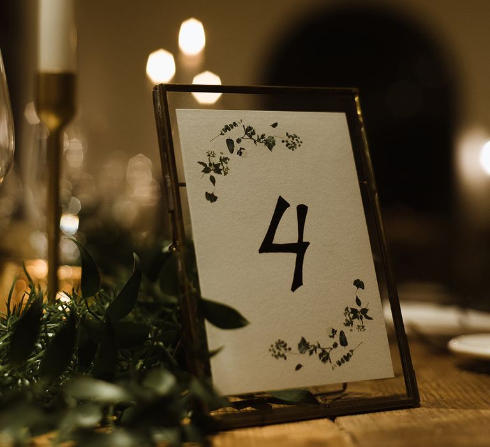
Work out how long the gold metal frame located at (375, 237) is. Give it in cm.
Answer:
18.3
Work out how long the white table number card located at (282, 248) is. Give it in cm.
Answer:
15.1
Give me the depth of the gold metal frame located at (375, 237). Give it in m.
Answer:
0.502
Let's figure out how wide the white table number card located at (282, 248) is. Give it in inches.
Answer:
3.6
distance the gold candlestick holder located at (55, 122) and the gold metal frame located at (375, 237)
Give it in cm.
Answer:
21.9
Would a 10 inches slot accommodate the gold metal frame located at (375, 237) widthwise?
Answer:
yes
